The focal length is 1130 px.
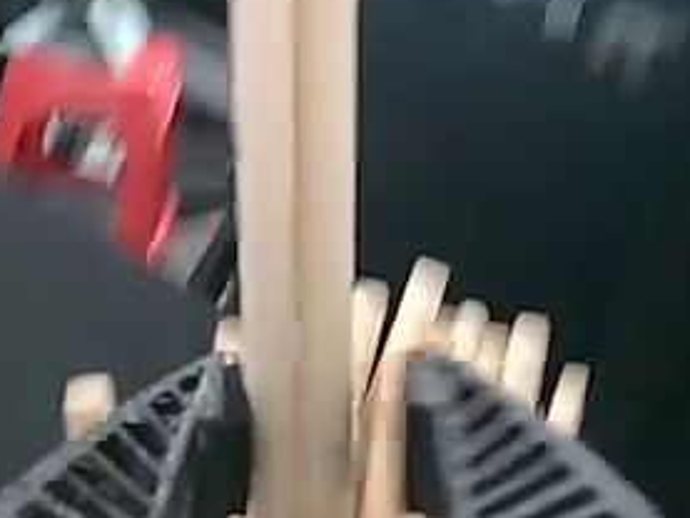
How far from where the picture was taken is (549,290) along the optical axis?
645 millimetres

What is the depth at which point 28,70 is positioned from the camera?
1.296 metres

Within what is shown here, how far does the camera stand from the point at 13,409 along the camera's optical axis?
41.2 centimetres

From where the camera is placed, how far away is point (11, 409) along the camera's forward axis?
41.2cm

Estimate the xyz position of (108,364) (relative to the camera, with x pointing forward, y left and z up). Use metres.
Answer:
(0.445, 0.093, -0.041)

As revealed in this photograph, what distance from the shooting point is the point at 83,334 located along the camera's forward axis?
459 millimetres

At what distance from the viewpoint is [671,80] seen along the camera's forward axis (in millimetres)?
590

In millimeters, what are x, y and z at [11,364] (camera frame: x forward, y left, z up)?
(433, 127, -40)

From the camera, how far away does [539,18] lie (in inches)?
23.44

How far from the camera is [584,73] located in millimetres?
597

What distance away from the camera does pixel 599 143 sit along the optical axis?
1.995ft
